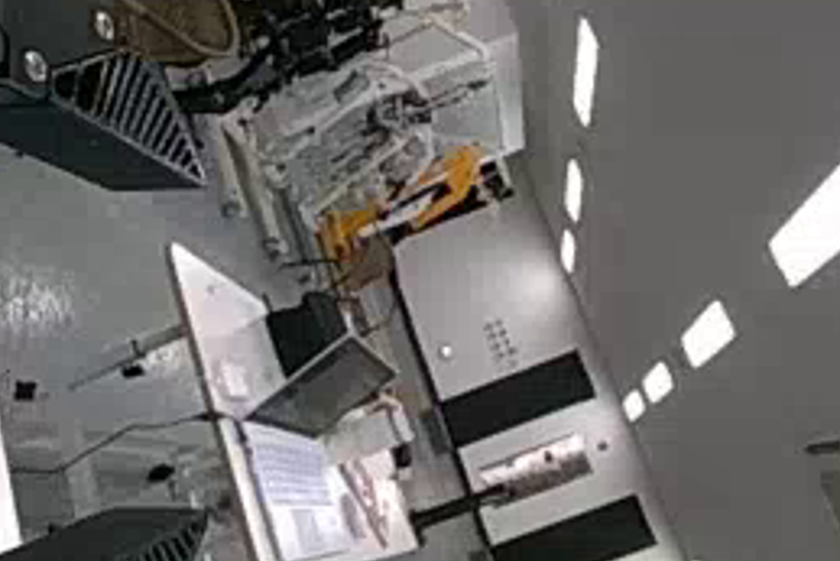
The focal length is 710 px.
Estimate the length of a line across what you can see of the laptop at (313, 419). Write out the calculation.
Physical size ≈ 35.0 cm
Edge pixels: (279, 558), (332, 344)
Size in the image = √((332 - 279)² + (558 - 344)²) = 220 px
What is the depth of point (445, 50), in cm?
608.2
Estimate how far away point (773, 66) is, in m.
3.115
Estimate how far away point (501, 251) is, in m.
8.689
